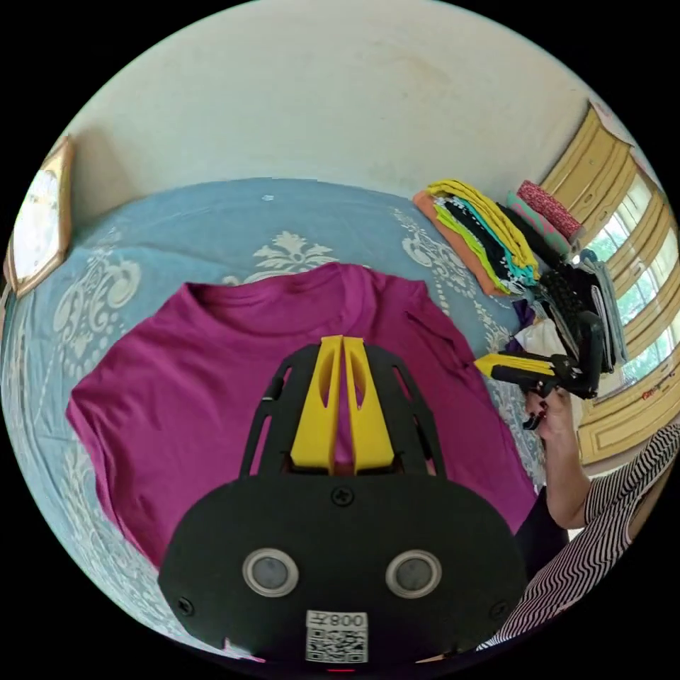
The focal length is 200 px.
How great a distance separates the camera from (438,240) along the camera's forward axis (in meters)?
0.56

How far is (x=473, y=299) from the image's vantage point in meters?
0.46

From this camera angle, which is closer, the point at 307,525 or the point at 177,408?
the point at 307,525

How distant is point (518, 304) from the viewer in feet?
1.83

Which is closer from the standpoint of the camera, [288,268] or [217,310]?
[217,310]

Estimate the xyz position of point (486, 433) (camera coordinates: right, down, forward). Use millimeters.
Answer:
(248, 150, 275)

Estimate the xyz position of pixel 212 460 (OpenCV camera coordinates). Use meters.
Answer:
(-0.135, 0.116, 0.160)

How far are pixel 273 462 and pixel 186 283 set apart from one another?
0.878ft

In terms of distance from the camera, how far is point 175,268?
231mm

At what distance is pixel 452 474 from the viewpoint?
0.23 m

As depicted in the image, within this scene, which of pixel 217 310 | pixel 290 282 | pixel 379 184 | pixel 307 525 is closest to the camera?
pixel 307 525

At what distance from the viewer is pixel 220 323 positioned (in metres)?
0.22

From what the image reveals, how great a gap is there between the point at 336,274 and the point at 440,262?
1.152 feet

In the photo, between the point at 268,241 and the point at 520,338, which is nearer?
the point at 268,241

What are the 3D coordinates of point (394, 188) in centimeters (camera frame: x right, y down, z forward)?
(19.8, -62.1, 62.3)

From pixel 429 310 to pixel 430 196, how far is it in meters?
0.54

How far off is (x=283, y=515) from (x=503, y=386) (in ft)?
1.57

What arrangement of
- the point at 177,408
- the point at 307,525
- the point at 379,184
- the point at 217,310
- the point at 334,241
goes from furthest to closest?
1. the point at 379,184
2. the point at 334,241
3. the point at 217,310
4. the point at 177,408
5. the point at 307,525

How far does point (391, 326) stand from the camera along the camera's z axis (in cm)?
31.0

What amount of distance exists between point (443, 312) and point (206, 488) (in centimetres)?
47.5

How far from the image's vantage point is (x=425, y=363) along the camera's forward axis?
300 millimetres

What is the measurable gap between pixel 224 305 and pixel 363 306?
0.666 feet

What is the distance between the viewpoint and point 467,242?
497 mm
